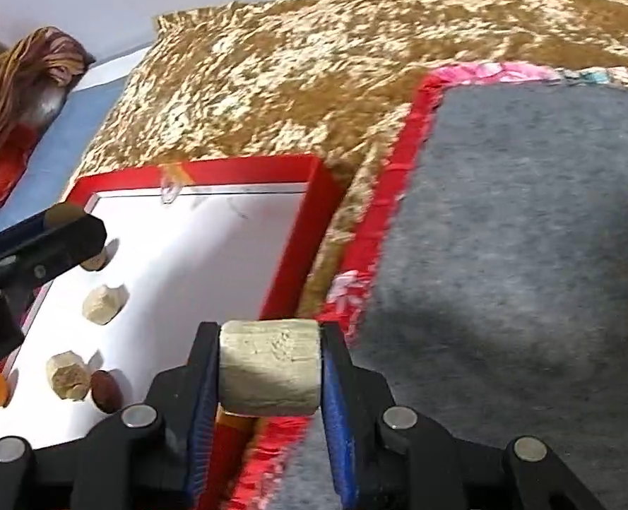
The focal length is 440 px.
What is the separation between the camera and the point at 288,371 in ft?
0.359

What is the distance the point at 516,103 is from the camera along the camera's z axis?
0.621 feet

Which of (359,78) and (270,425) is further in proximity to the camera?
(359,78)

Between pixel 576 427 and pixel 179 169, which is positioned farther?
pixel 179 169

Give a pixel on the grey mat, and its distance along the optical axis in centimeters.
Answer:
(589, 200), 15.5 centimeters

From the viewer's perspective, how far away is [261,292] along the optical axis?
220mm

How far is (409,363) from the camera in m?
0.163

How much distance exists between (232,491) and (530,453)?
131 mm

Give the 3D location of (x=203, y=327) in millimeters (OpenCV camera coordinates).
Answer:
(-30, 20, 115)

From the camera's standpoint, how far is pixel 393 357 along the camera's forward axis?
0.546ft

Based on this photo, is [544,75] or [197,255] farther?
[197,255]

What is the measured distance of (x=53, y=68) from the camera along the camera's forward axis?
0.563 m

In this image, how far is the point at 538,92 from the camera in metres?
0.184

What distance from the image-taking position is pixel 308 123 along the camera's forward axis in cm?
26.3

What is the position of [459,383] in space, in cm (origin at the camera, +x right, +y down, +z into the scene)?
(5.5, 4.8, 15.2)

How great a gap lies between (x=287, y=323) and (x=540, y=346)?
0.097 metres

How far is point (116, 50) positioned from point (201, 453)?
65.1 centimetres

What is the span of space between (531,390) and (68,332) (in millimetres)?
295
